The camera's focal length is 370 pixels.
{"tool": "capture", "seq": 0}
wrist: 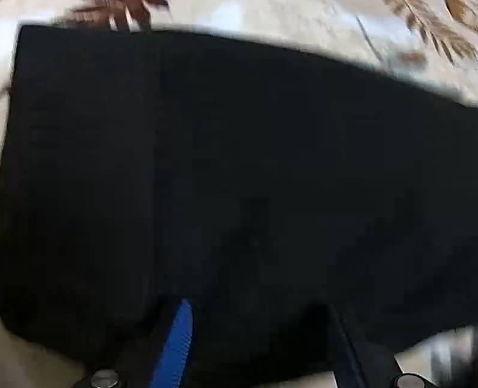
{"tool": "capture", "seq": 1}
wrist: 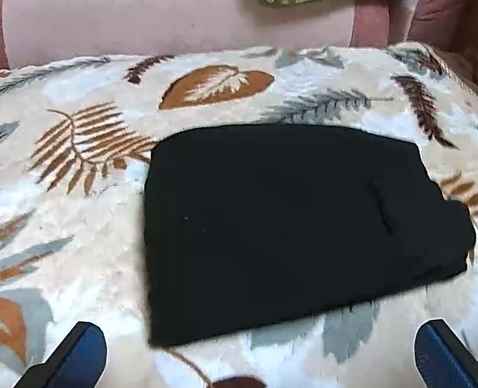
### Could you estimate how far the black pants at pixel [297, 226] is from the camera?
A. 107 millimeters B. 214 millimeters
B.

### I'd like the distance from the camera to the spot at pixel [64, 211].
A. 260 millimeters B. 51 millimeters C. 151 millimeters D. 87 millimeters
A.

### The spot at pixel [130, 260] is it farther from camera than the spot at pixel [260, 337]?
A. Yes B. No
A.

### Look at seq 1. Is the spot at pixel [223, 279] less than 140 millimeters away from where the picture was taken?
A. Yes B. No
B.

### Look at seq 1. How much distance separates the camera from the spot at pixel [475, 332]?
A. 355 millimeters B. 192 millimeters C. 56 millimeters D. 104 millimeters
B.

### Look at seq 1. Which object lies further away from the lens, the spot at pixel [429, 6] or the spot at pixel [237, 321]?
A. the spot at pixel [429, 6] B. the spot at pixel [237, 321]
A.

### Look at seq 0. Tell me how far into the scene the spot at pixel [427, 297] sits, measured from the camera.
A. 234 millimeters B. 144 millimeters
B.

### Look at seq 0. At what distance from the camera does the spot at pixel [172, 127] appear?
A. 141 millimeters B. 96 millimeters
A.

